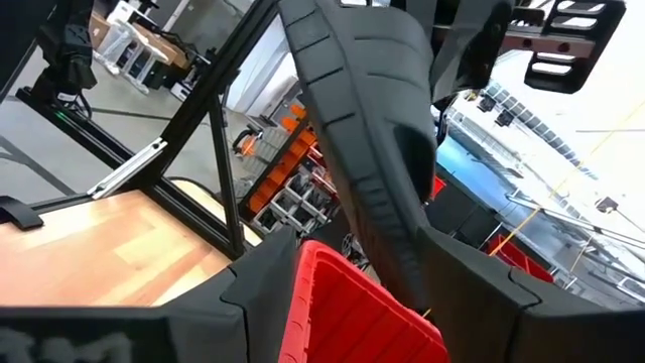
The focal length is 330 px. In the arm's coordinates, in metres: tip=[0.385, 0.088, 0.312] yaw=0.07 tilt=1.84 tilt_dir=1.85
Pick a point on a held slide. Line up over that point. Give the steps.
Held slide: pixel (364, 131)
Where the gripper would land: (355, 237)
Gap right in the image ≈ -0.018 m (measured parallel to the ground, though from here the point appears right of the landing spot)
Gap up in the image ≈ 0.010 m
Image right, in the arm's axes = (cos(yaw), sin(yaw)) = (cos(0.07), sin(0.07)) = (0.998, 0.070)
Image up, in the arm's axes = (-sin(yaw), cos(yaw)) = (-0.070, 0.998)
Move = gap right · image right + gap up · image up = -0.018 · (0.998, 0.070) + 0.010 · (-0.070, 0.998) = (-0.019, 0.009) m
New position = tip + move = (0.385, 0.088) + (-0.019, 0.009) = (0.366, 0.097) m
Distance to move = √((-0.019)² + 0.009²) = 0.021 m
Lined up to begin with (within 0.02 m)? 0.021 ≥ 0.02, so no
